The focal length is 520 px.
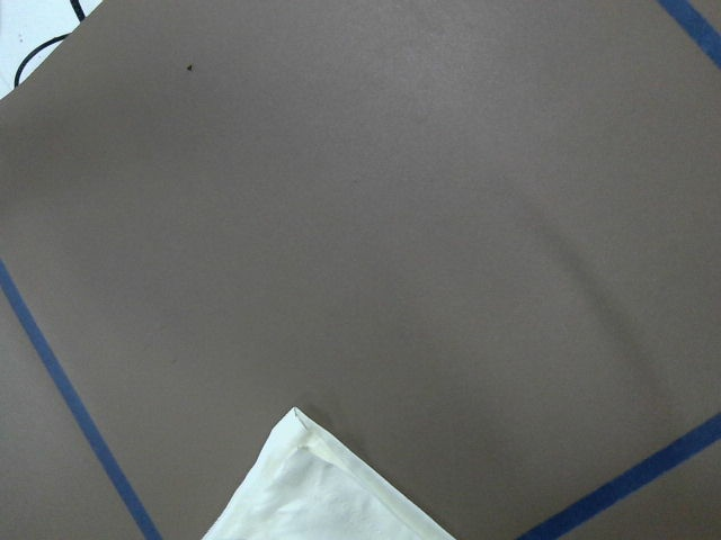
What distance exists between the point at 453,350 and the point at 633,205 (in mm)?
113

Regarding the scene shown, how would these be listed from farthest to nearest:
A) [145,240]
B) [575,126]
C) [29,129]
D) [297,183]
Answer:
1. [29,129]
2. [145,240]
3. [297,183]
4. [575,126]

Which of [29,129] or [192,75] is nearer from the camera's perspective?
[192,75]

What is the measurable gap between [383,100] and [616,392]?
0.19 meters

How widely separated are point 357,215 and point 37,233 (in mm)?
215

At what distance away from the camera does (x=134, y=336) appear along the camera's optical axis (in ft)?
1.04

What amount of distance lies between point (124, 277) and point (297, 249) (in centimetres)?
11.4

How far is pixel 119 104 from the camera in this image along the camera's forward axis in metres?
0.33

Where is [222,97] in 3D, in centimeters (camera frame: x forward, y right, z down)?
(30.9, -8.3, -10.2)

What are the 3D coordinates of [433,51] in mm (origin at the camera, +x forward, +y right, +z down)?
(278, 38, -116)

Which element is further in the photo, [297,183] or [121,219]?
[121,219]

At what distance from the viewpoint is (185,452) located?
305mm

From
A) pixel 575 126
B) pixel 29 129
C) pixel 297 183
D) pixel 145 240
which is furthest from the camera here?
pixel 29 129

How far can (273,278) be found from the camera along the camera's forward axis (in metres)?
0.30

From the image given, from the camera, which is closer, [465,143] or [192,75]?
[465,143]

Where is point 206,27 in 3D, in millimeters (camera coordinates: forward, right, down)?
(313, -93, -145)

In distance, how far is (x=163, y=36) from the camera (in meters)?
0.32

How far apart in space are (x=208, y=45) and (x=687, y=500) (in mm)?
350

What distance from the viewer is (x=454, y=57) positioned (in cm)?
27.5

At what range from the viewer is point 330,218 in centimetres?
28.9

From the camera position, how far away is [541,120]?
0.26m

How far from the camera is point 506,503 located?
0.26 m

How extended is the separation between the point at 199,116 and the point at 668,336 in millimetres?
280
